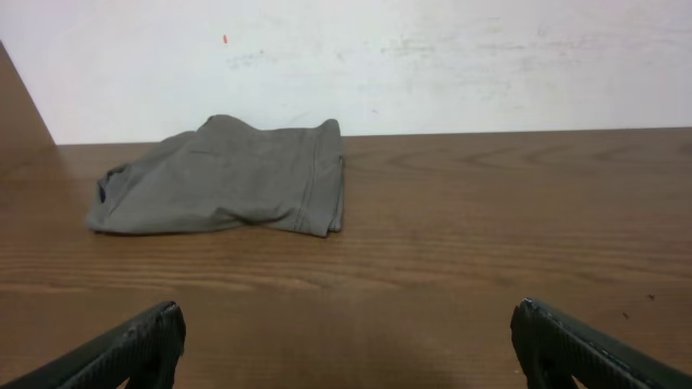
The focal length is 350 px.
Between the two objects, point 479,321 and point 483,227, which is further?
point 483,227

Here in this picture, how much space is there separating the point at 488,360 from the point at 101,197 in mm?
461

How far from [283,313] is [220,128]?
1.046ft

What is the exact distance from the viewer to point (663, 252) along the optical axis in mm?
347

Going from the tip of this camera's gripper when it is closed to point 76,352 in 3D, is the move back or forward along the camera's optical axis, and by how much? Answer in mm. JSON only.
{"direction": "back", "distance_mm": 30}

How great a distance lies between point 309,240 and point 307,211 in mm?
31

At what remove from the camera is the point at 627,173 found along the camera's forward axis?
0.475 metres

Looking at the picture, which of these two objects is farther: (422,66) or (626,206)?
(422,66)

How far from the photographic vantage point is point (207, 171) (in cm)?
44.8

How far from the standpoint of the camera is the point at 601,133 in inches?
23.15

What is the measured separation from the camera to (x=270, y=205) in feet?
1.282

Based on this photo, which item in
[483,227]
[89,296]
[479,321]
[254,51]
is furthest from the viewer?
[254,51]

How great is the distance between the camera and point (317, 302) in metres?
0.307

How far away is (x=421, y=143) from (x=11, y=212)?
575 mm

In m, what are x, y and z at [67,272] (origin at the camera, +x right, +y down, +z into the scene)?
(-0.281, 0.078, 0.348)

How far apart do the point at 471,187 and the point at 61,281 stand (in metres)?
0.467

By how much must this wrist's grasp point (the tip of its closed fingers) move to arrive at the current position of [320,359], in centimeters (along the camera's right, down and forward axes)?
(-2.0, 8.9, 16.7)

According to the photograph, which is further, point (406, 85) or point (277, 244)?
point (406, 85)

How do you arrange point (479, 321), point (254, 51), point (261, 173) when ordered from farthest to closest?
point (254, 51) > point (261, 173) > point (479, 321)

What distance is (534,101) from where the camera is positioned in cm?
56.9

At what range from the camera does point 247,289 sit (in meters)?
0.323

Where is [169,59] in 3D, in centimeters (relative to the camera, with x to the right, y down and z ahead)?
(-27.9, -21.1, 54.3)

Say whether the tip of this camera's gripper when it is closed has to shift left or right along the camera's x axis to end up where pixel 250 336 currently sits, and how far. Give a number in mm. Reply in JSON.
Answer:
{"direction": "left", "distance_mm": 77}

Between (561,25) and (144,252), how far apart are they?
24.81 inches

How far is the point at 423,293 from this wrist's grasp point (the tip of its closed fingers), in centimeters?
23.3

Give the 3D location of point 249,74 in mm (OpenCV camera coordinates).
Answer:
(-156, -192, 552)

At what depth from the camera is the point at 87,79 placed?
56.1 centimetres
